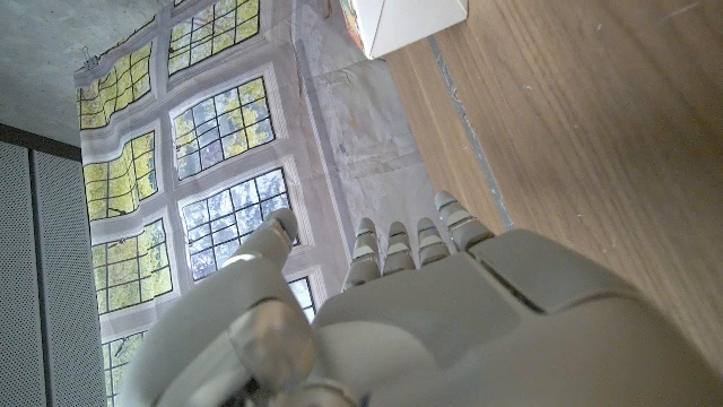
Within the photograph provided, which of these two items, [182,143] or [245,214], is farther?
[182,143]

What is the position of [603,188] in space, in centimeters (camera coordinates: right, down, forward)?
(13.5, -1.1, 13.7)

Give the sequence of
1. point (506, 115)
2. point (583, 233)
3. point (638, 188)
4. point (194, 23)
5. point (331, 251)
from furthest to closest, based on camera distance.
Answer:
1. point (194, 23)
2. point (331, 251)
3. point (506, 115)
4. point (583, 233)
5. point (638, 188)

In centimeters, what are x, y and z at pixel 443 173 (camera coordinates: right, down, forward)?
(14.7, -5.7, 42.2)

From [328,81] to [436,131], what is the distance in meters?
0.330

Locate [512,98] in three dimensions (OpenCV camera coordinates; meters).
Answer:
(0.116, -0.076, 0.187)

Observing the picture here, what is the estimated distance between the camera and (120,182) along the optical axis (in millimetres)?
719

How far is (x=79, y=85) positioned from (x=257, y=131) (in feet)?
2.316

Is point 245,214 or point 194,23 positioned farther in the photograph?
point 194,23

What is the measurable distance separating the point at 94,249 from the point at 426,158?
33.77 inches

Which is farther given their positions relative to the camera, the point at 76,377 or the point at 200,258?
the point at 76,377

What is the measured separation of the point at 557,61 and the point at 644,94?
0.157ft

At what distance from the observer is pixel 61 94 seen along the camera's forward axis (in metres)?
1.000

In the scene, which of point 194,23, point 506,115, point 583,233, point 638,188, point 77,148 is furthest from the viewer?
point 77,148

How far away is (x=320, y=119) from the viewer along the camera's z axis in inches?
22.85

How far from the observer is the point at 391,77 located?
1.875ft

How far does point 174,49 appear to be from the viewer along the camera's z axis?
0.708 metres

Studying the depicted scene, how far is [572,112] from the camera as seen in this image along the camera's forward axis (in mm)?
140

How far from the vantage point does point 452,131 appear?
1.056 feet

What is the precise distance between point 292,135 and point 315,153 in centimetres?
7.2

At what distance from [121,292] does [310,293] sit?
0.515 m

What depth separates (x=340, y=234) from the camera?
530 mm

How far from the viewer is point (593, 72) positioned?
0.399ft
